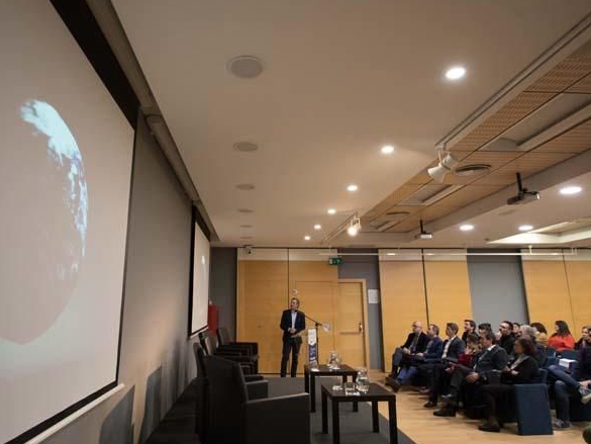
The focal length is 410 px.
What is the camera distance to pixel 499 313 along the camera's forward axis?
1079 cm

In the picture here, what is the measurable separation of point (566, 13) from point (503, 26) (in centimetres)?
28

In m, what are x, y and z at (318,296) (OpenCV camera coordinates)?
(0.54, 1.84, 10.33)

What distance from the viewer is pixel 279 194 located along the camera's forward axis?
5.53 metres

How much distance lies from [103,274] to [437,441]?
4247mm

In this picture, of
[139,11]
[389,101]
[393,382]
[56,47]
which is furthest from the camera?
[393,382]

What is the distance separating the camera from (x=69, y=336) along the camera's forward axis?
1.92 m

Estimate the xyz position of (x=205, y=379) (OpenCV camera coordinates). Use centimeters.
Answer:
(-81, 141, 366)

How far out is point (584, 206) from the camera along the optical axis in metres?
6.44

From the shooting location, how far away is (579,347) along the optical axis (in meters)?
7.91

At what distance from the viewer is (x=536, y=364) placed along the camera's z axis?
5.51m

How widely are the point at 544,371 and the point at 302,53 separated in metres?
5.21

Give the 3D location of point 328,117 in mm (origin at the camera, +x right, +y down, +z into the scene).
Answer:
(257, -832, 3296)

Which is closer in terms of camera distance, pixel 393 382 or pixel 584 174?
pixel 584 174

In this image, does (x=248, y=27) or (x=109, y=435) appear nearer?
(x=248, y=27)

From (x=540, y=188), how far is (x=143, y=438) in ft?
17.9

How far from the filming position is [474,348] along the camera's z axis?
6.68 metres

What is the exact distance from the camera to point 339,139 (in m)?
3.71

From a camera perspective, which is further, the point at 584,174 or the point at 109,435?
the point at 584,174

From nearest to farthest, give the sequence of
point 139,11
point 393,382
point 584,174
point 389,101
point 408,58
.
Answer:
point 139,11 < point 408,58 < point 389,101 < point 584,174 < point 393,382

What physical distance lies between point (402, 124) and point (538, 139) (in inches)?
72.7

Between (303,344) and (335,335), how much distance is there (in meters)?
0.85

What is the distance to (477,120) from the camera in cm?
333
